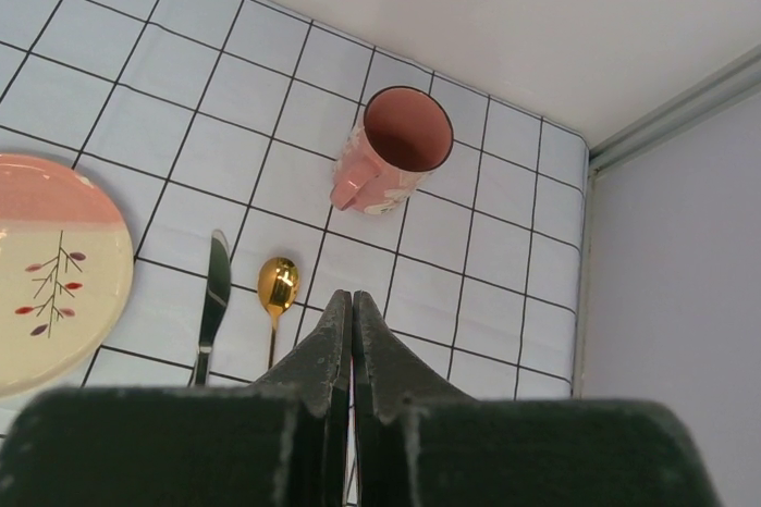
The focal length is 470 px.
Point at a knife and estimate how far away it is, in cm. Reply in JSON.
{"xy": [220, 270], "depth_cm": 44.8}
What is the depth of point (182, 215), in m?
0.453
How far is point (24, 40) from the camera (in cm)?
45.4
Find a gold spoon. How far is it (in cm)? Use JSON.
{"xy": [278, 277], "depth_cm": 43.7}
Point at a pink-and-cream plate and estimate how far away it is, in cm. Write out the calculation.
Position in the image: (12, 246)
Endpoints: (12, 155), (12, 394)
Apparent size = 394 - 155 = 239 px
Real size: about 20.5 cm
Depth = focal length * real size / apparent size = 470 * 20.5 / 239 = 40.3 cm
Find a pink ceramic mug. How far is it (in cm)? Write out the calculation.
Position in the image: (400, 143)
Endpoints: (362, 211), (426, 95)
Apparent size = sqrt((426 - 362)^2 + (211 - 95)^2) = 132 px
Real size: about 13.0 cm
Depth = focal length * real size / apparent size = 470 * 13.0 / 132 = 46.3 cm
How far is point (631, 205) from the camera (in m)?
0.594
